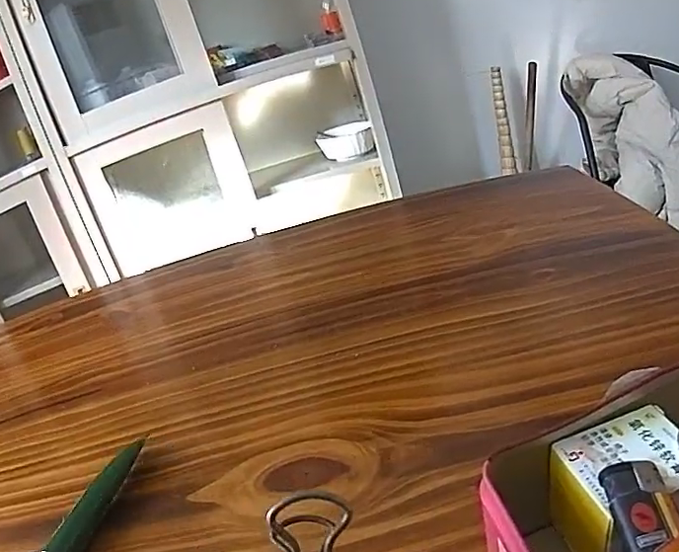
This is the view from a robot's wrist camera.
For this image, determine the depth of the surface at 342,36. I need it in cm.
152.1
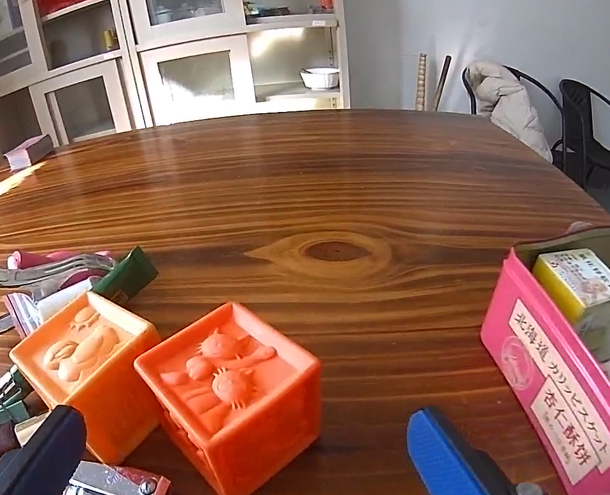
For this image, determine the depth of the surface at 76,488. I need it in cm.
12.5
